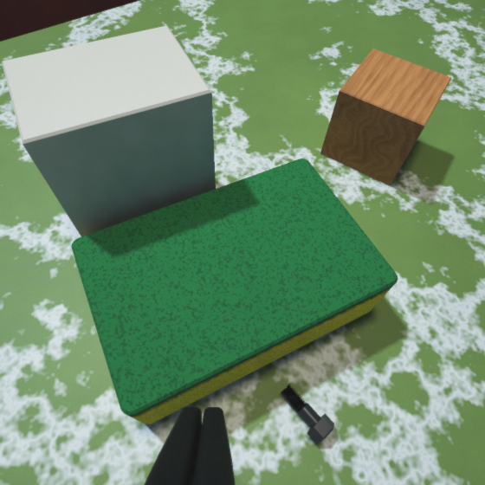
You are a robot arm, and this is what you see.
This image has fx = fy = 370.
| closer object to fingertips the sponge at (224, 285) vs the block at (382, 114) | the sponge |
| gripper tip distance to the bolt at (310, 417) | 6.4 cm |
| TCP lateral offset to the point at (133, 329) | 2.9 cm left |
| TCP to the box at (115, 126) along tool axis | 4.1 cm |
| the box at (115, 126) left/right of gripper | left |
| gripper-closest of the point at (52, 307) and the point at (321, 397) | the point at (321, 397) |
